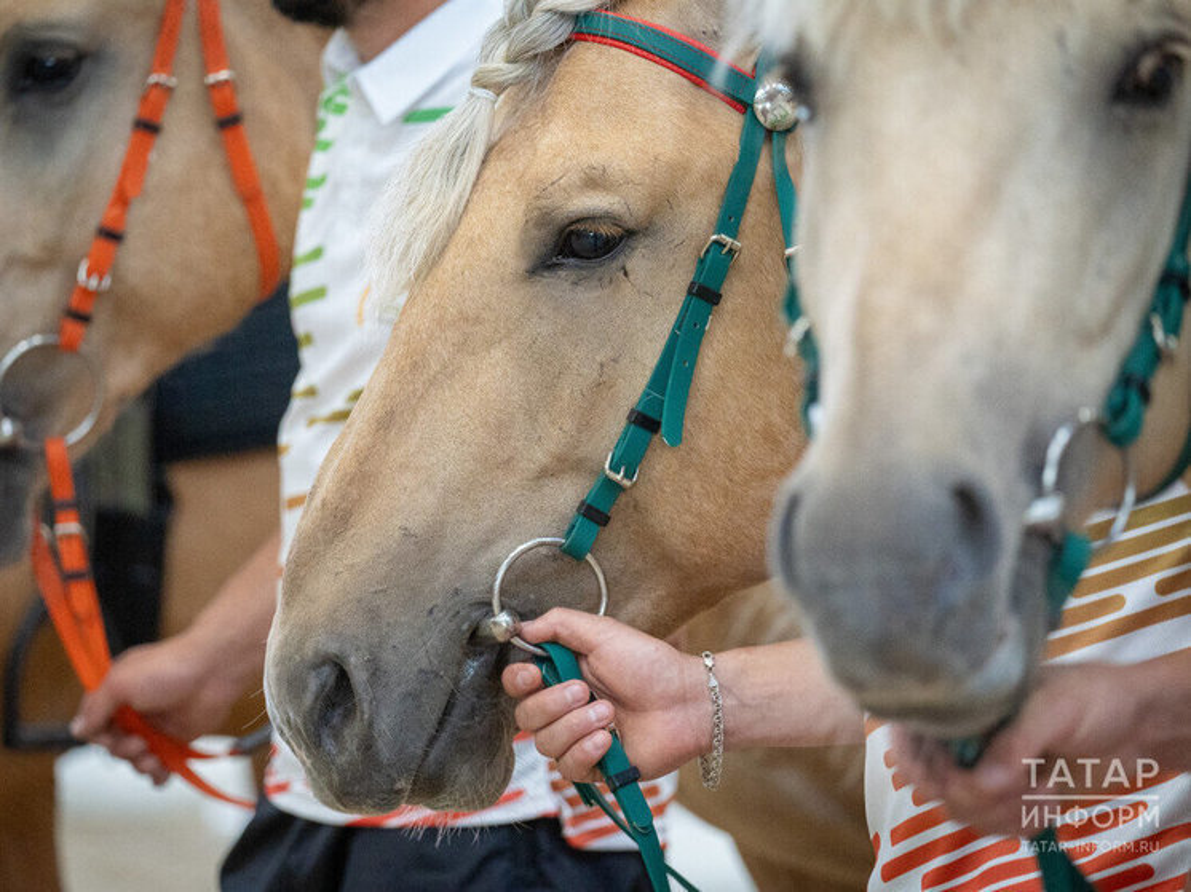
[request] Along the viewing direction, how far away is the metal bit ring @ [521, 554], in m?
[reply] Measured from the camera, the metal bit ring @ [521, 554] is 1.329 m away.
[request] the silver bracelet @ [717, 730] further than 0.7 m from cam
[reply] yes
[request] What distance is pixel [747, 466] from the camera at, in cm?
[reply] Pixel [747, 466] has a depth from the camera of 135.1 cm.
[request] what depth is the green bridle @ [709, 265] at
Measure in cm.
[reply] From where the picture was taken, the green bridle @ [709, 265] is about 132.8 cm away.
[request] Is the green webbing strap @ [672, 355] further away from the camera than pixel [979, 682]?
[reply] yes
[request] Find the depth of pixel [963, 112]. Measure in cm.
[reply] Along the camera's viewing axis, pixel [963, 112] is 105.5 cm out.
